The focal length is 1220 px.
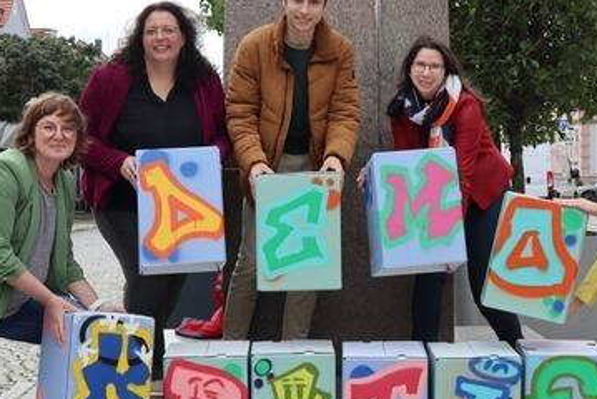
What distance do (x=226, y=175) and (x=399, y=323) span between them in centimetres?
113

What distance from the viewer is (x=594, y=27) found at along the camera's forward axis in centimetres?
1322

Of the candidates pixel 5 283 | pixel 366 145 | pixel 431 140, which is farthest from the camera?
pixel 366 145

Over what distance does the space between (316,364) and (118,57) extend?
162 cm

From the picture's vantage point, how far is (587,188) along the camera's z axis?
161ft

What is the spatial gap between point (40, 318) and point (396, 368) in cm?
138

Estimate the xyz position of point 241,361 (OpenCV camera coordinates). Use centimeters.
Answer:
(-22, 62, 469)

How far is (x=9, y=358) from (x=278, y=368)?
18.7 feet

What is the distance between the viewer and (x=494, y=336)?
6285 mm

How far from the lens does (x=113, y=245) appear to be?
17.7 feet

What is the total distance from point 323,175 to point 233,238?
1249 millimetres

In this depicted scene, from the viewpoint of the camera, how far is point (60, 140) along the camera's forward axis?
4.54m

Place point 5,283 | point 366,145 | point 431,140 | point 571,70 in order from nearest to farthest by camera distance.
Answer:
point 5,283 → point 431,140 → point 366,145 → point 571,70

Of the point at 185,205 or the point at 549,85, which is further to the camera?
the point at 549,85

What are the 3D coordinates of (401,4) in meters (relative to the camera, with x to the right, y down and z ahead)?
(0.53, -1.00, 6.19)

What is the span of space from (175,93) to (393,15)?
1441 mm

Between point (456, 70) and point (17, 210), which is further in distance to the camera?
point (456, 70)

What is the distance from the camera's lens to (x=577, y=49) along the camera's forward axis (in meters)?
13.3

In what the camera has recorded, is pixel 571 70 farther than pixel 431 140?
Yes

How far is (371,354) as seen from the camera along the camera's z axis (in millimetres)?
4735

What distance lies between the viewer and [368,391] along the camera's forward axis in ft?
15.4

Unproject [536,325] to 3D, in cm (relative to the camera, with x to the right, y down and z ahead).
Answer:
(126, 67, 643)

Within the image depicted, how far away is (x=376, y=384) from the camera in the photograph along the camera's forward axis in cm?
470
